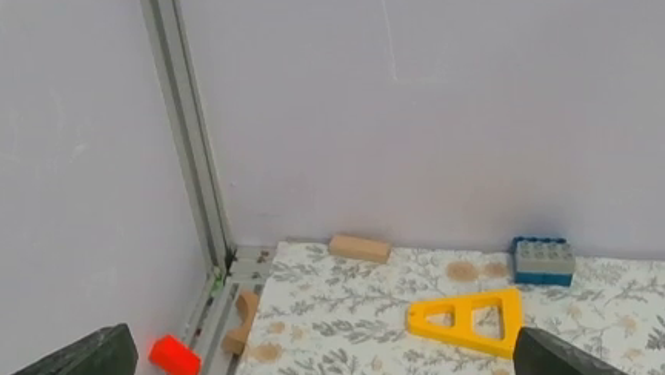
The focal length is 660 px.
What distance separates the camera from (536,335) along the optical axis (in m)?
0.133

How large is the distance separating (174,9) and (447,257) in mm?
425

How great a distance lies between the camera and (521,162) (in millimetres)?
752

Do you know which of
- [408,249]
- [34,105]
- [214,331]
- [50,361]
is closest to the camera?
[50,361]

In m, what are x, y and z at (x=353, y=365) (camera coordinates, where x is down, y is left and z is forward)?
(0.191, -0.022, 0.695)

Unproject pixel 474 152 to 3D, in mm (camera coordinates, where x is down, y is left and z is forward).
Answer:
(-38, -160, 754)

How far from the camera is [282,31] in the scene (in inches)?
27.56

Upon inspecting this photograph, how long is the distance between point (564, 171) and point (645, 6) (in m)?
0.192

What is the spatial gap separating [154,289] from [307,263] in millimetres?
202

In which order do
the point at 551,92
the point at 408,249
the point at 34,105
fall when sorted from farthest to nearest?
the point at 408,249
the point at 551,92
the point at 34,105

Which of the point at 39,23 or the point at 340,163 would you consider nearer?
the point at 39,23

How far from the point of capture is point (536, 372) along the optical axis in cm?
12.9

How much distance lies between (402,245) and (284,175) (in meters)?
0.176

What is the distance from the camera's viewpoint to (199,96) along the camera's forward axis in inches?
29.88

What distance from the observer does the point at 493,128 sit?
731 mm

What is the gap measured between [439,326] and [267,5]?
1.261 feet

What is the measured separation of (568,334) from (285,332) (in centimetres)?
31.2

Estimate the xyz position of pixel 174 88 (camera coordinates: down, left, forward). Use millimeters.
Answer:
(-106, 171, 729)

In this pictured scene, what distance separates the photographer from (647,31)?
64.7 centimetres

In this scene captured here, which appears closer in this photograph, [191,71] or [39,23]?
[39,23]

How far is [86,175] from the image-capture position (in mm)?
568

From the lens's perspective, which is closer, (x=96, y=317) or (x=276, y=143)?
(x=96, y=317)

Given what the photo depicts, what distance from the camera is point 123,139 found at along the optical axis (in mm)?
633
